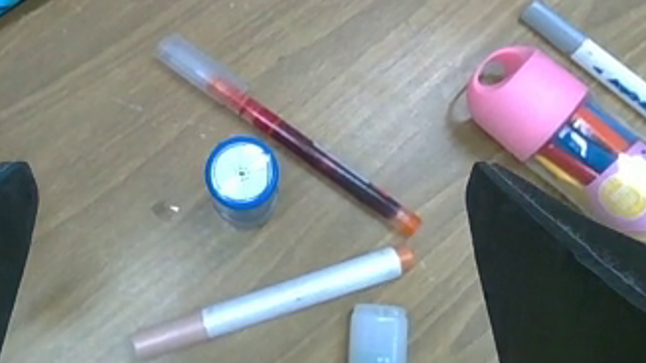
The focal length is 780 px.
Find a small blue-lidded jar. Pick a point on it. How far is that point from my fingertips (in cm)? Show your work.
Where the fingertips would meet: pixel (248, 182), depth ≈ 14.9 cm
Small blue-lidded jar: pixel (238, 178), depth ≈ 28.9 cm
Forward = object depth - fingertip depth = 28.9 - 14.9 = 14.0 cm
Right of the fingertips ≈ -1.0 cm
Down from the fingertips ≈ 1.6 cm
Total distance = sqrt(forward^2 + right^2 + down^2) = sqrt(14.0^2 + (-1.0)^2 + 1.6^2) = 14.1 cm
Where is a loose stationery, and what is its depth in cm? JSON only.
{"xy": [613, 162], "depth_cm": 31.5}
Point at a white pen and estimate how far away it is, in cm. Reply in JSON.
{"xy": [275, 302], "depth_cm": 32.5}
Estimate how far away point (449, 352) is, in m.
0.329
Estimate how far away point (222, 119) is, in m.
0.356
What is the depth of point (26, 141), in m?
0.351
